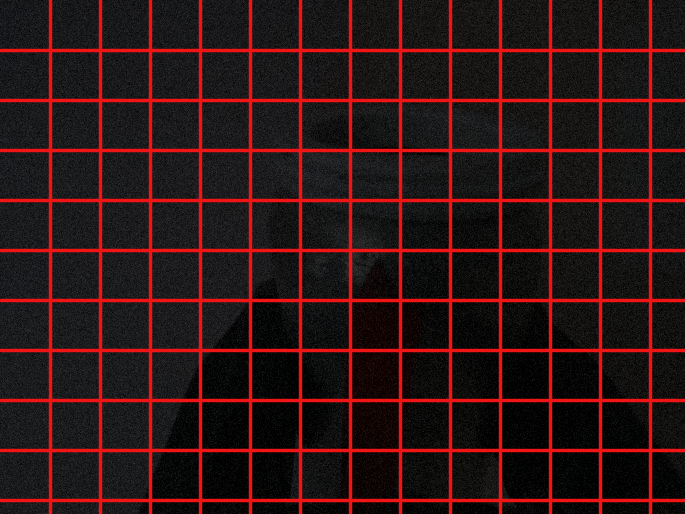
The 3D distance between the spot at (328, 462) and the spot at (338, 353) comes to two centimetres.
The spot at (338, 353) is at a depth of six centimetres.
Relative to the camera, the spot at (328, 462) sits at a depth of seven centimetres.
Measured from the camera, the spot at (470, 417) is six centimetres away.
